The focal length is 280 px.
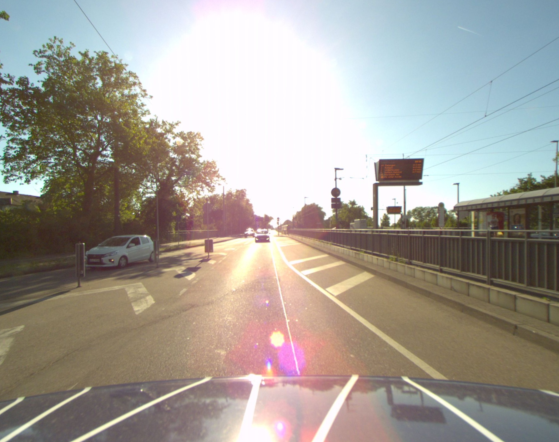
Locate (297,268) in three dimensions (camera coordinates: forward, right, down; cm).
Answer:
(1186, 71, 198)

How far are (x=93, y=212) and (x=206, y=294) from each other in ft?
64.4

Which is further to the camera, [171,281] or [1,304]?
[171,281]

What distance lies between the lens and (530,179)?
3600 cm

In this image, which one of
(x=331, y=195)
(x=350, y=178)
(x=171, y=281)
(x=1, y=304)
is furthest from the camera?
(x=350, y=178)

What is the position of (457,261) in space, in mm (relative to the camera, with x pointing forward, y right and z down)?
(6009, 3572, 827)

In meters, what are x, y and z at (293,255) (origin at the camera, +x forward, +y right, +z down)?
(17.15, 0.76, 2.10)

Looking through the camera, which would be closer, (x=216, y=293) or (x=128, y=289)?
(x=216, y=293)

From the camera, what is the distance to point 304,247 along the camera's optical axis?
23454 mm

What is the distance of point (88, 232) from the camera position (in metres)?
21.3

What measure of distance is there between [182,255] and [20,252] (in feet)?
30.6

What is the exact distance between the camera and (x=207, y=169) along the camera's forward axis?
30975 millimetres

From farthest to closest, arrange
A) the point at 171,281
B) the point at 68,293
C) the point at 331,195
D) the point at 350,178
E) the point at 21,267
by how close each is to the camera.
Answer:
1. the point at 350,178
2. the point at 331,195
3. the point at 21,267
4. the point at 171,281
5. the point at 68,293

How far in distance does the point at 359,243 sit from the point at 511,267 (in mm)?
7723

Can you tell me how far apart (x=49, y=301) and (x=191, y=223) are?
158 feet

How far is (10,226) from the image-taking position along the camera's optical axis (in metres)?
15.8

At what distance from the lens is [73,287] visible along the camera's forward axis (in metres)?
8.48

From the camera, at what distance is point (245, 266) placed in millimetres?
12859

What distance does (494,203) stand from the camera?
1884 cm

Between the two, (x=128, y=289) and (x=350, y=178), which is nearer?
(x=128, y=289)

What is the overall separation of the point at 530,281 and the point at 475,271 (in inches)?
42.3

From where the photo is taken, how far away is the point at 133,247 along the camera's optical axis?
12.7 m

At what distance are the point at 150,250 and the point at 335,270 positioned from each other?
30.9 ft
